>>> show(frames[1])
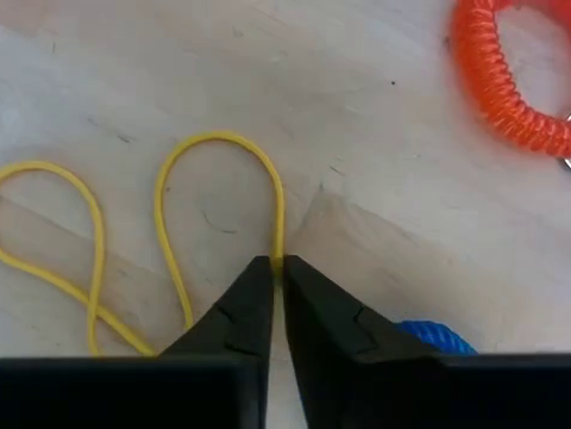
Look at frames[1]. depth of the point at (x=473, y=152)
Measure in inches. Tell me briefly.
It's about 4.5 in away.
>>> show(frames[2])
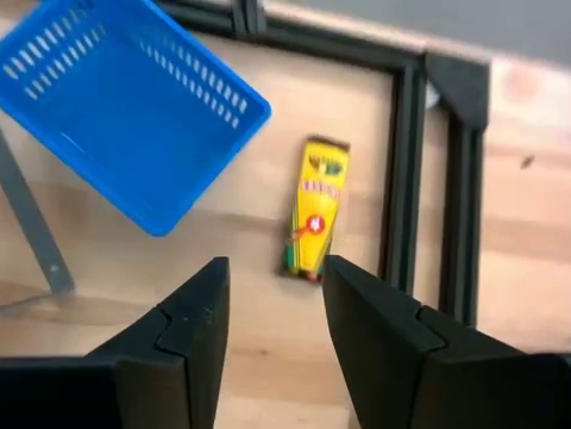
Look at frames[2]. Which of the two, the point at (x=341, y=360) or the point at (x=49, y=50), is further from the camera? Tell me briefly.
The point at (x=49, y=50) is further.
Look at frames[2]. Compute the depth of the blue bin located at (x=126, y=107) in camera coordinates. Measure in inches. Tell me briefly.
It's about 11.2 in away.
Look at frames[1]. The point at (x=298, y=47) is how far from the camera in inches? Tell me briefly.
The point at (x=298, y=47) sits about 4.3 in away.
